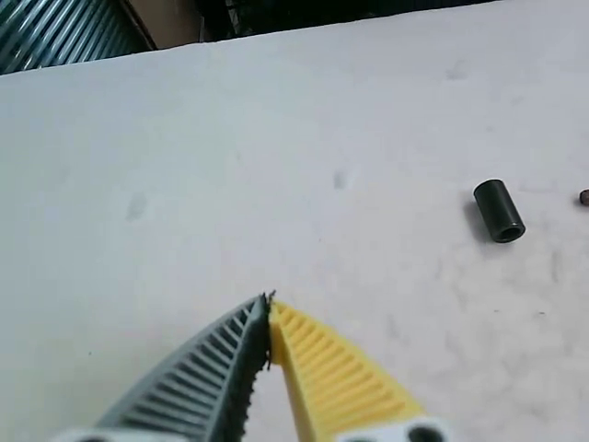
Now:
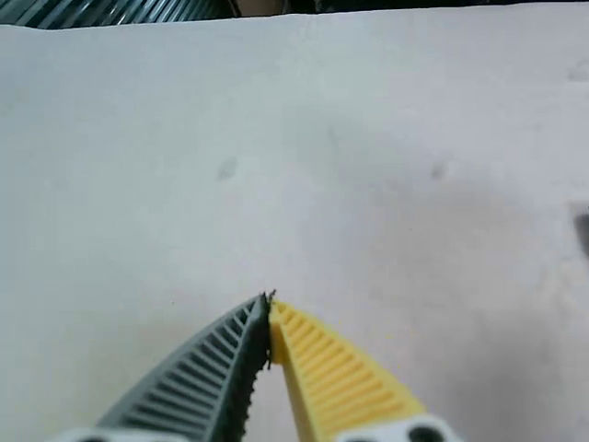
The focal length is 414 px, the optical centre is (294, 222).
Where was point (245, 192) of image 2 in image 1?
[160, 227]
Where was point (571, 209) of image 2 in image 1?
[461, 199]
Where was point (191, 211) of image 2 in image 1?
[107, 253]
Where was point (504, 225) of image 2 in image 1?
[403, 223]
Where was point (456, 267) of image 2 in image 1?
[364, 269]
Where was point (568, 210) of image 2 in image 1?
[458, 200]
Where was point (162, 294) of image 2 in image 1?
[83, 343]
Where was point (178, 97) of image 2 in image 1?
[86, 139]
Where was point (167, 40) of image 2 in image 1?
[71, 83]
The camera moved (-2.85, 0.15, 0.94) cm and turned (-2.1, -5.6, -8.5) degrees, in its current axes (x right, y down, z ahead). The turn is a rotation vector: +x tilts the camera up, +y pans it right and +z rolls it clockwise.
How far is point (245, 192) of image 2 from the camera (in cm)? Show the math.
Match in image 1: (160, 227)
Lens distortion: small
Corrected for the turn = (160, 227) rotated by (2.1, 5.6, 8.5) degrees = (205, 196)
Parallax in x = 205 - 245 = -40 px
Pixels from centre = 205 - 294 = -89 px
Depth = (focal length * move right - pixels from centre * move ahead) / parallax = (414 * (-2.85) - (-89) * 0.94) / (-40) = (-1179.9 - (-83.66)) / (-40) = -1096.24 / (-40) = 27.4 cm
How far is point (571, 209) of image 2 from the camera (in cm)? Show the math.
Match in image 1: (461, 199)
Lens distortion: small
Corrected for the turn = (461, 199) rotated by (2.1, 5.6, 8.5) degrees = (513, 212)
Parallax in x = 513 - 571 = -58 px
Pixels from centre = 513 - 294 = 219 px
Depth = (focal length * move right - pixels from centre * move ahead) / parallax = (414 * (-2.85) - 219 * 0.94) / (-58) = (-1179.9 - 205.86) / (-58) = -1385.76 / (-58) = 23.9 cm
